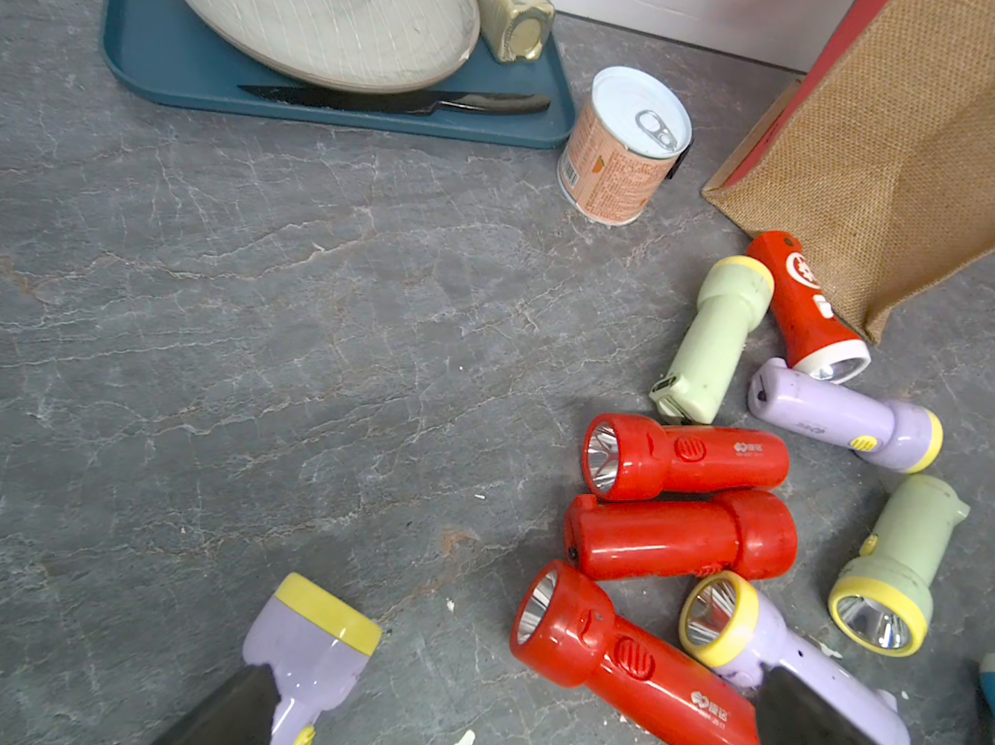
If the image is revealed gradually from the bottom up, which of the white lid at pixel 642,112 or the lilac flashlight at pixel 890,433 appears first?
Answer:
The lilac flashlight.
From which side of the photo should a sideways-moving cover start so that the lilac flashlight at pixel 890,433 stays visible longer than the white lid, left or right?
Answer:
Left.
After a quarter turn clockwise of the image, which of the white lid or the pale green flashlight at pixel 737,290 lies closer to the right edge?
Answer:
The white lid.
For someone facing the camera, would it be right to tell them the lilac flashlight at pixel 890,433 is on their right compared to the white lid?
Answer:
No.
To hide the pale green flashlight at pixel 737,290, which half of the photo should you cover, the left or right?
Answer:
Right.
